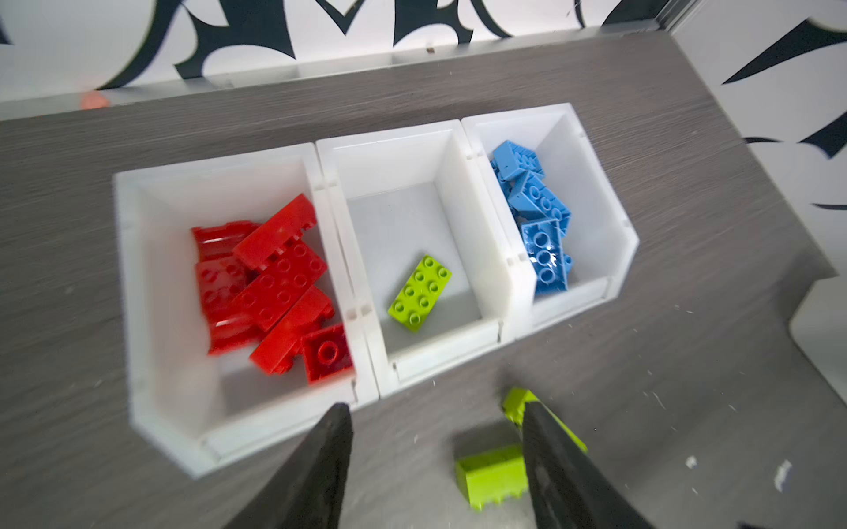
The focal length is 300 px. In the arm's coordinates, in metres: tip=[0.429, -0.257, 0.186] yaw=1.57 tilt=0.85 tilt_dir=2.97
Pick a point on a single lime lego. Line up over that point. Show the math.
Single lime lego: at (419, 293)
Where the gripper would land: (392, 392)
Offset right in the picture ≈ 0.020 m
Offset up in the picture ≈ 0.076 m
Picture right, in the arm's axes = (cos(yaw), sin(yaw)) = (cos(1.57), sin(1.57)) = (0.001, 1.000)
Picture up, in the arm's axes = (-sin(yaw), cos(yaw)) = (-1.000, 0.001)
Move = offset right × picture right + offset up × picture up = 0.020 × (0.001, 1.000) + 0.076 × (-1.000, 0.001) = (-0.076, 0.020) m
New position = tip + move = (0.429, -0.257) + (-0.076, 0.020) = (0.353, -0.237) m
Distance to move = √((-0.076)² + 0.020²) = 0.079 m
Already lined up (within 0.02 m)? 0.079 ≥ 0.02, so no
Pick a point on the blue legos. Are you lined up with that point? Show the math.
Blue legos: at (541, 229)
Where the gripper would land: (392, 392)
Offset right in the picture ≈ 0.124 m
Offset up in the picture ≈ 0.126 m
Picture right, in the arm's axes = (cos(yaw), sin(yaw)) = (cos(1.57), sin(1.57)) = (0.001, 1.000)
Picture up, in the arm's axes = (-sin(yaw), cos(yaw)) = (-1.000, 0.001)
Move = offset right × picture right + offset up × picture up = 0.124 × (0.001, 1.000) + 0.126 × (-1.000, 0.001) = (-0.126, 0.124) m
New position = tip + move = (0.429, -0.257) + (-0.126, 0.124) = (0.303, -0.133) m
Distance to move = √((-0.126)² + 0.124²) = 0.177 m
Lined up (within 0.02 m)? 0.177 ≥ 0.02, so no
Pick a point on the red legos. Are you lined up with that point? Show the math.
Red legos: at (279, 279)
Where the gripper would land: (392, 392)
Offset right in the picture ≈ -0.090 m
Offset up in the picture ≈ 0.076 m
Picture right, in the arm's axes = (cos(yaw), sin(yaw)) = (cos(1.57), sin(1.57)) = (0.001, 1.000)
Picture up, in the arm's axes = (-sin(yaw), cos(yaw)) = (-1.000, 0.001)
Move = offset right × picture right + offset up × picture up = -0.090 × (0.001, 1.000) + 0.076 × (-1.000, 0.001) = (-0.076, -0.090) m
New position = tip + move = (0.429, -0.257) + (-0.076, -0.090) = (0.353, -0.347) m
Distance to move = √((-0.076)² + (-0.090)²) = 0.118 m
Lined up (within 0.02 m)? 0.118 ≥ 0.02, so no
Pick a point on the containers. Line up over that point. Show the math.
Containers: at (391, 136)
Where the gripper would land: (392, 392)
Offset right in the picture ≈ -0.014 m
Offset up in the picture ≈ 0.176 m
Picture right, in the arm's axes = (cos(yaw), sin(yaw)) = (cos(1.57), sin(1.57)) = (0.001, 1.000)
Picture up, in the arm's axes = (-sin(yaw), cos(yaw)) = (-1.000, 0.001)
Move = offset right × picture right + offset up × picture up = -0.014 × (0.001, 1.000) + 0.176 × (-1.000, 0.001) = (-0.176, -0.014) m
New position = tip + move = (0.429, -0.257) + (-0.176, -0.014) = (0.253, -0.271) m
Distance to move = √((-0.176)² + (-0.014)²) = 0.177 m
Already lined up (within 0.02 m)? 0.177 ≥ 0.02, so no
